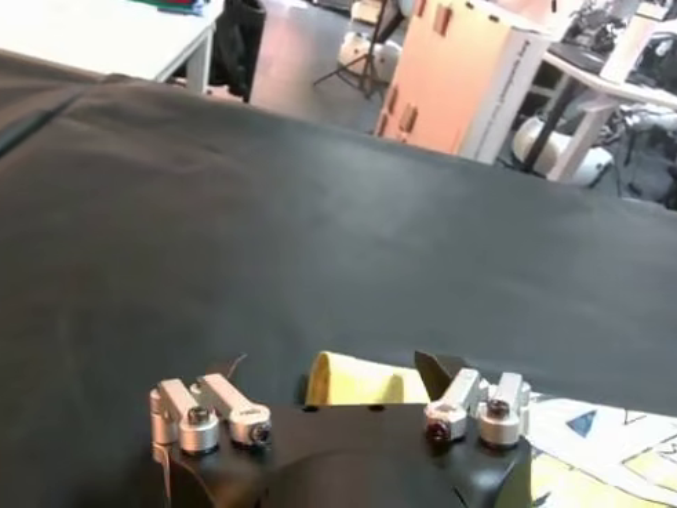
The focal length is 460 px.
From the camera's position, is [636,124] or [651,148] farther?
[651,148]

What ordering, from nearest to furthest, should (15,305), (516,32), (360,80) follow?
(15,305) → (516,32) → (360,80)

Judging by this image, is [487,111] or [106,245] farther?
[487,111]

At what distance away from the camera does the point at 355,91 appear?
327.9cm

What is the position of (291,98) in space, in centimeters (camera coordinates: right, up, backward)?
(-29.9, 97.7, -284.9)

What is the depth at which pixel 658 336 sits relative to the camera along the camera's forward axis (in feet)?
1.187

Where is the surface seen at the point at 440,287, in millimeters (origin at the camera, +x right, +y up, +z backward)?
(73, -24, -332)

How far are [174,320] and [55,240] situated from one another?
94 mm

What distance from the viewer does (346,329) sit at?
27.5 cm

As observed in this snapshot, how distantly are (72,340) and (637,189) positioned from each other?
3.626 meters

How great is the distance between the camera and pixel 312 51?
12.616 feet

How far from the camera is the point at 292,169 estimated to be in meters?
0.412

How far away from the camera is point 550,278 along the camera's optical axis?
15.12 inches

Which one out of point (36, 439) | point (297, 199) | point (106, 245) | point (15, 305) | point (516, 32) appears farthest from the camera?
point (516, 32)

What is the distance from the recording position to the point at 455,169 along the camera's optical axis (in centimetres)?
51.3

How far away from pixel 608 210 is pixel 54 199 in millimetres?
555

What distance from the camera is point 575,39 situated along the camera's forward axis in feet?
8.960

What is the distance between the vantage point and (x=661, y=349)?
348 millimetres

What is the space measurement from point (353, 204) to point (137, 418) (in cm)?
24.8

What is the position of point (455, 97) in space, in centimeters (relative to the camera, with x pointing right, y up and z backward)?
(31.6, 42.3, -124.3)

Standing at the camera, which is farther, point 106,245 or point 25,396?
point 106,245

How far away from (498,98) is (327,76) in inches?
95.67
